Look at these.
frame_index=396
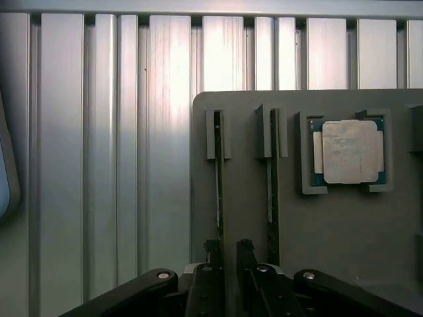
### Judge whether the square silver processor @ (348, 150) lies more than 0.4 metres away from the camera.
no

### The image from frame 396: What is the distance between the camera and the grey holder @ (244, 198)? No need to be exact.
0.19 metres

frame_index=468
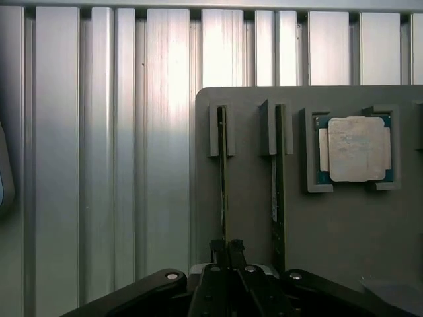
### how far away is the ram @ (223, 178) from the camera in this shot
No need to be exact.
0.17 metres

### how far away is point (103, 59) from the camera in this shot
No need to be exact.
0.19 metres

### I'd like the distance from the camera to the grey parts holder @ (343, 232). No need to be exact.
0.18 metres

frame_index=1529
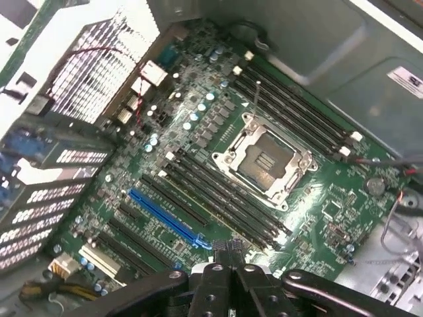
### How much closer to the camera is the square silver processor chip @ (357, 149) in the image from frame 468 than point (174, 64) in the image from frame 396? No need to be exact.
0.03 metres

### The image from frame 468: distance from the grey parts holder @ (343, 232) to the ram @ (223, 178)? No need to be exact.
0.09 metres

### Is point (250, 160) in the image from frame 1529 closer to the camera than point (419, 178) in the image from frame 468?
no

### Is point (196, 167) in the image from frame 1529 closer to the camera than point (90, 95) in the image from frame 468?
no

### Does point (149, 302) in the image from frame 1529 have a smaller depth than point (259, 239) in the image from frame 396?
yes

